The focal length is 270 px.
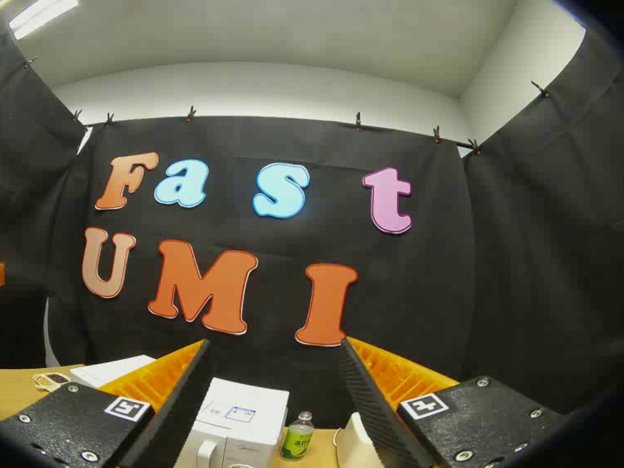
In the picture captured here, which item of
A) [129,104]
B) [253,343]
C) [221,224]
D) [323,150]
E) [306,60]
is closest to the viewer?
[253,343]

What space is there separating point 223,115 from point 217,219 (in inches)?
21.83

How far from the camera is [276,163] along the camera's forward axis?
0.898 metres

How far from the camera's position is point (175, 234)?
790 millimetres

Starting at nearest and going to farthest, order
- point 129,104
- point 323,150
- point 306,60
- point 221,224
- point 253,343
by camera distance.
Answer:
point 253,343 < point 221,224 < point 323,150 < point 129,104 < point 306,60

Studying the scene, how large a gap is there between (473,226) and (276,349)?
2.842ft

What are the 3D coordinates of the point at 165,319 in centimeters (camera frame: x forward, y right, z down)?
(70.6, -46.0, 32.0)

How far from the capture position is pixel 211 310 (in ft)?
2.364

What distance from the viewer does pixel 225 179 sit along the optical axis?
0.866 metres

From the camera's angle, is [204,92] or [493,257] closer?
[493,257]

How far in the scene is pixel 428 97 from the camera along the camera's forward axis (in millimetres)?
1927

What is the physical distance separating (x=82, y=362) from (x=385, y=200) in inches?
55.04

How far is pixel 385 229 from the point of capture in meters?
0.838

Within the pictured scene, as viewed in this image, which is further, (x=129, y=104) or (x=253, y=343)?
(x=129, y=104)

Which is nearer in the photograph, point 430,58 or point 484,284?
point 484,284

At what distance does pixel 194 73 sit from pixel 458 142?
218.5 cm

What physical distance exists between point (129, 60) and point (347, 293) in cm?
301.2

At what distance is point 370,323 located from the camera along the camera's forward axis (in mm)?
745

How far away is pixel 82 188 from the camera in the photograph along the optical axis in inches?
32.38

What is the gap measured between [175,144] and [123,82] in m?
1.945

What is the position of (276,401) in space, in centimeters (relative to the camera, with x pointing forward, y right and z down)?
(47.5, -6.4, 43.1)

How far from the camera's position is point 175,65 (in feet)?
5.867

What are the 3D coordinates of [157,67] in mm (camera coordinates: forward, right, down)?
(1760, -1484, -1913)
